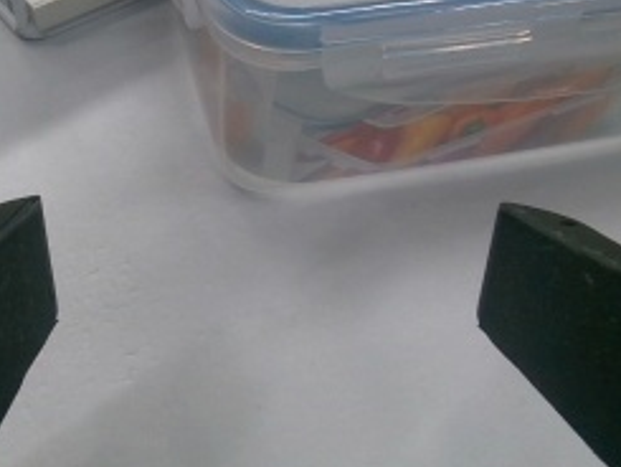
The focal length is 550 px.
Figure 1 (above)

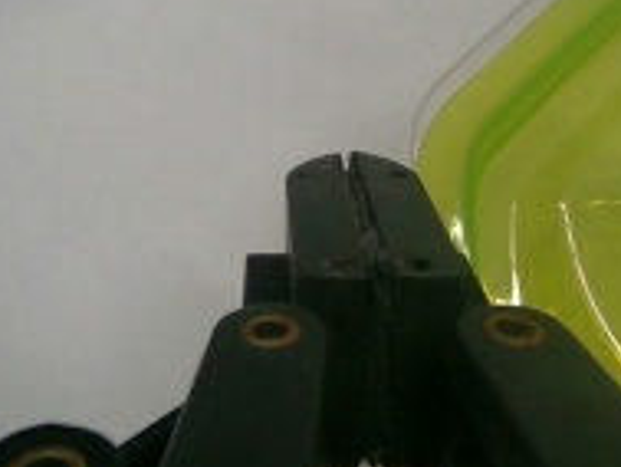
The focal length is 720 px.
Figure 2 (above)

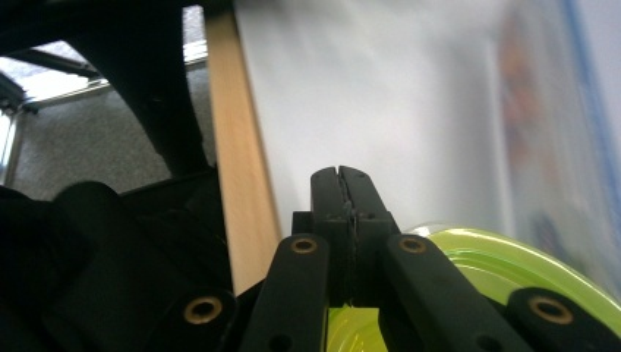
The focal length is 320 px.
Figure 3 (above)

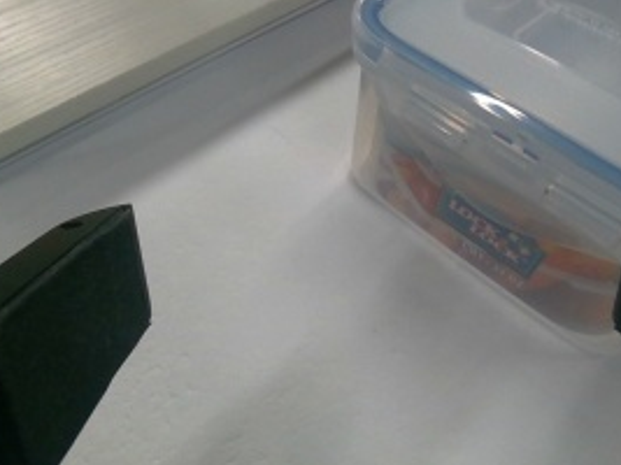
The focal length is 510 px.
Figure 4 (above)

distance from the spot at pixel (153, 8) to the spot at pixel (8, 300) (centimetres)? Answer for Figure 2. around 8.9 cm
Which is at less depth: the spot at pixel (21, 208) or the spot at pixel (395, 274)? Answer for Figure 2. the spot at pixel (395, 274)
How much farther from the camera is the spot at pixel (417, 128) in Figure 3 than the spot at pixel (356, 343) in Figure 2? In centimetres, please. 9.9 cm
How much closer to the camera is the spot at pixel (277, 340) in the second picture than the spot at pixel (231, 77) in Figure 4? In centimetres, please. 14.7 cm
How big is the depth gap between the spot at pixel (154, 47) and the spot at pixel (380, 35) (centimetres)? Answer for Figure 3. around 7.1 cm
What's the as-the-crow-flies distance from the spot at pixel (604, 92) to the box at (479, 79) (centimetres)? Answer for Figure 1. around 5.2 cm
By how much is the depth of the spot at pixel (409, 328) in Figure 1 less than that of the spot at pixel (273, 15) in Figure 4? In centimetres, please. 7.9 cm
